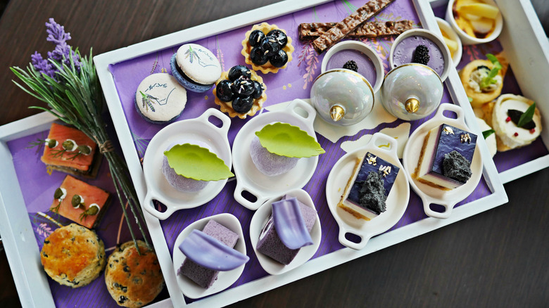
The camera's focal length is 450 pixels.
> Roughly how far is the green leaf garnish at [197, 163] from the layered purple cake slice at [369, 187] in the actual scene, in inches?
6.0 inches
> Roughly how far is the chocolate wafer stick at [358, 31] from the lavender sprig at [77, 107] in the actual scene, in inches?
11.4 inches
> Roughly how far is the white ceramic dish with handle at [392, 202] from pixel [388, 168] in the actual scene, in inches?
1.5 inches
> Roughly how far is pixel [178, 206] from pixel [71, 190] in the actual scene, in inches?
5.8 inches
